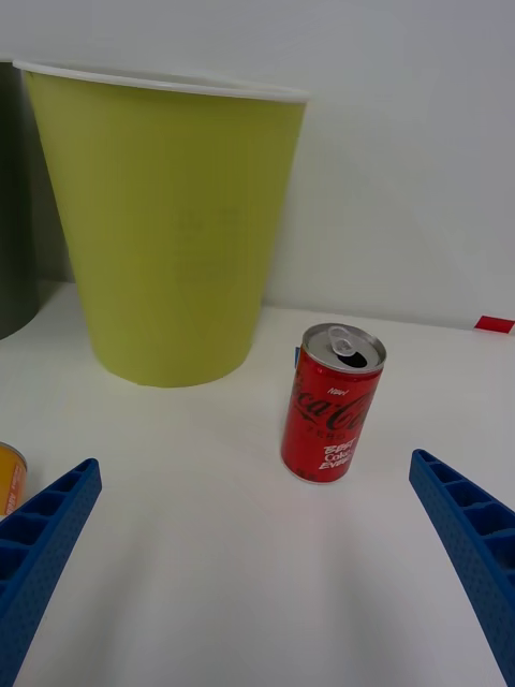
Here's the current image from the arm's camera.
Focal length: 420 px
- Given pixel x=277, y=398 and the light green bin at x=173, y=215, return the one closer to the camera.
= light green bin at x=173, y=215
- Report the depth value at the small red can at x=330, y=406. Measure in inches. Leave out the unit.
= 10.0
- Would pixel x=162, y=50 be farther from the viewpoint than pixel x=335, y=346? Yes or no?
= yes
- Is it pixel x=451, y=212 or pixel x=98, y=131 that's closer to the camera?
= pixel x=98, y=131
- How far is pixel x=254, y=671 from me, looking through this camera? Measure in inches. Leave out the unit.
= 8.0
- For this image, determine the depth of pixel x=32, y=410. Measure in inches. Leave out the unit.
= 12.9
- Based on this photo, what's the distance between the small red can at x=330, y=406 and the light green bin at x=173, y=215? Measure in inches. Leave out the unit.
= 6.2
